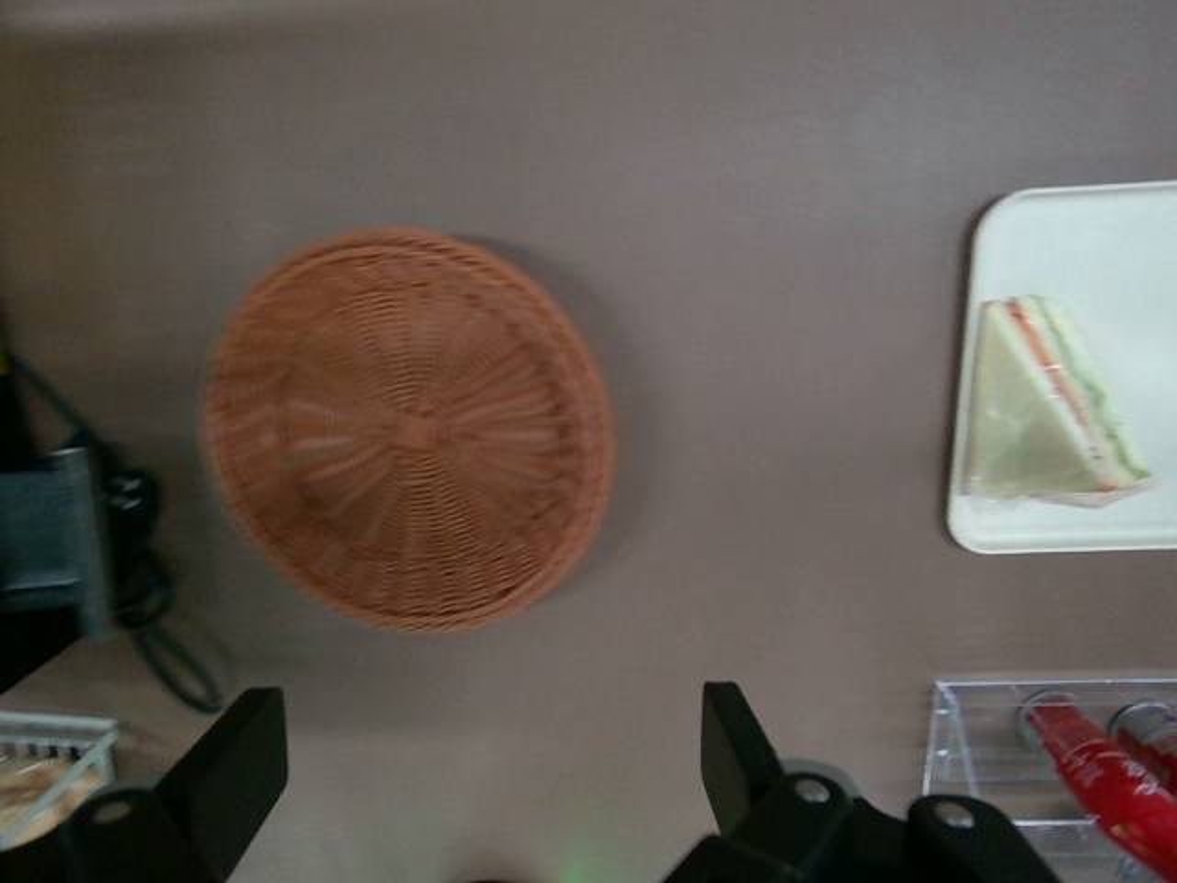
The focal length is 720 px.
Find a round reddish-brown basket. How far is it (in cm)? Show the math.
Pixel: (409, 429)
Edge pixels: (223, 335), (599, 523)
Size in pixels = sqrt((599 - 223)^2 + (523 - 335)^2) = 420 px
Actual size: about 29.2 cm
Depth = focal length * actual size / size in pixels = 720 * 29.2 / 420 = 50.1 cm
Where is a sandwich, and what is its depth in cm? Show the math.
Pixel: (1051, 407)
Edge pixels: (1052, 500), (1073, 327)
Size in pixels = sqrt((1073 - 1052)^2 + (500 - 327)^2) = 174 px
Actual size: about 12.9 cm
Depth = focal length * actual size / size in pixels = 720 * 12.9 / 174 = 53.4 cm
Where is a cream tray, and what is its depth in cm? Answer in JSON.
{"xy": [1104, 241], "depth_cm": 48.5}
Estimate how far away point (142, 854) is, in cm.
8.8
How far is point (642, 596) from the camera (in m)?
0.588
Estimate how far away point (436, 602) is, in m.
0.553
